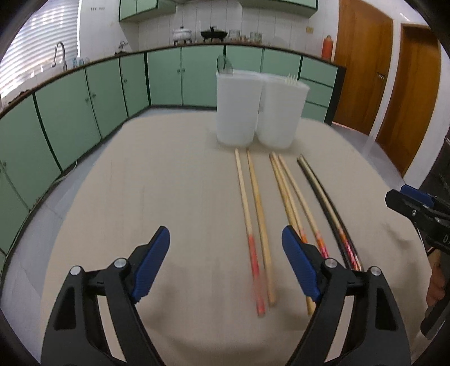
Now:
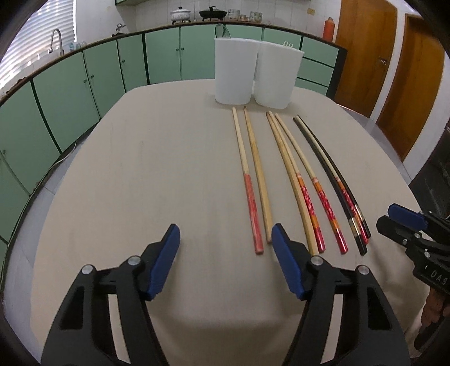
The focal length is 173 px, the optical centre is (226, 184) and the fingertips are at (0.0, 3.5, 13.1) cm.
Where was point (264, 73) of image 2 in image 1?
[268, 112]
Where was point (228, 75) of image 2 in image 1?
[230, 114]
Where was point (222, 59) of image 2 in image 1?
[225, 98]
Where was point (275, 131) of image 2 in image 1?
[279, 179]
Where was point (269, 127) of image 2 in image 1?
[272, 174]
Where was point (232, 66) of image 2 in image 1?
[235, 106]
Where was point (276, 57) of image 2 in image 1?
[281, 95]
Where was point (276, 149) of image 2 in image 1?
[279, 200]
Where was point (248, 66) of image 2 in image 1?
[251, 105]
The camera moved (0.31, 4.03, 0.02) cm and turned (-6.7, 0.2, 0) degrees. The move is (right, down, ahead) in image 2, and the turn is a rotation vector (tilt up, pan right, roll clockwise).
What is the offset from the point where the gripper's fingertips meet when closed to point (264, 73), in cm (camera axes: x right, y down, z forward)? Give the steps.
Same point in image 1: (268, 112)
Lens distortion: too large to triangulate
Estimated depth ~ 24.2 cm
Right of the camera ~ 6.5 cm
Down from the camera ~ -18.6 cm
From the fingertips = (right, down, depth) - fingertips = (6.5, -18.6, 24.2) - (0.0, 3.5, 13.1) = (6.5, -22.1, 11.1) cm
Between the fingers? no
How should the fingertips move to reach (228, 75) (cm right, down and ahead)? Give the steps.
Same point in image 1: (230, 114)
Lens distortion: too large to triangulate
Estimated depth ~ 24.2 cm
Right of the camera ~ 0.3 cm
Down from the camera ~ -17.8 cm
From the fingertips = (right, down, depth) - fingertips = (0.3, -17.8, 24.2) - (0.0, 3.5, 13.1) = (0.3, -21.3, 11.1) cm
Between the fingers? no
